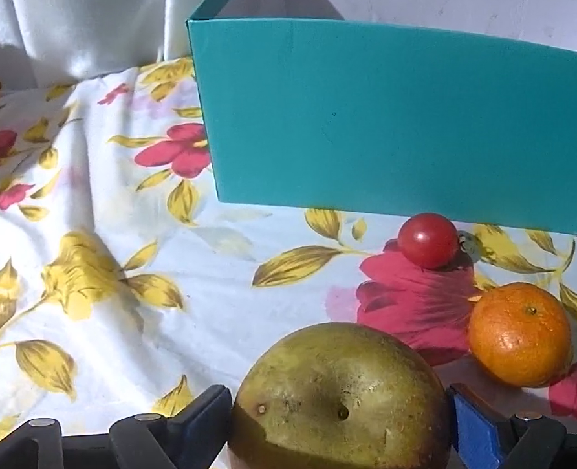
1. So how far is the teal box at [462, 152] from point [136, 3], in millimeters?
343
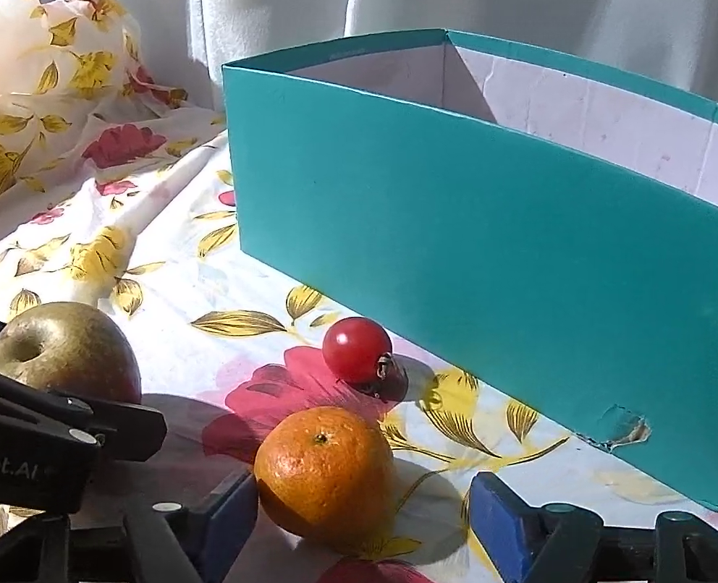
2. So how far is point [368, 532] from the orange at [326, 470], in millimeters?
28
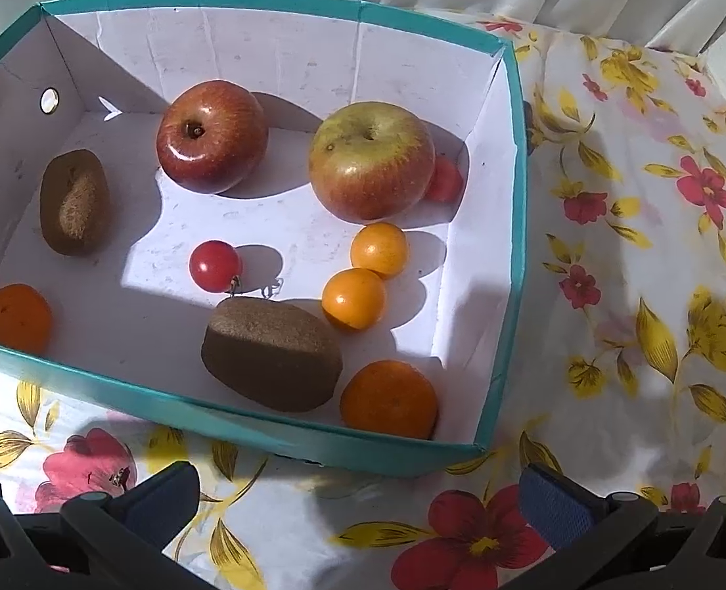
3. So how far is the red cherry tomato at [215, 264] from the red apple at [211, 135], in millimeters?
71
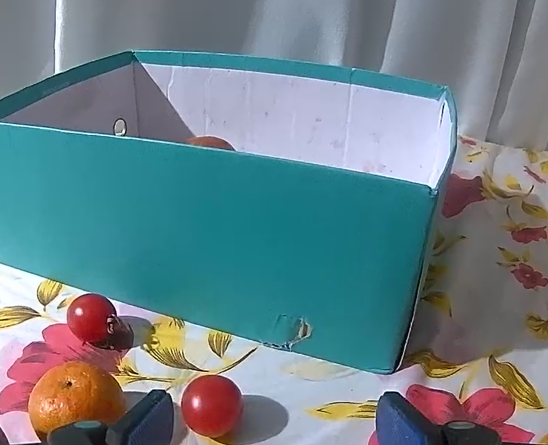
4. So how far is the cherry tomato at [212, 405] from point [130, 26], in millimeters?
411
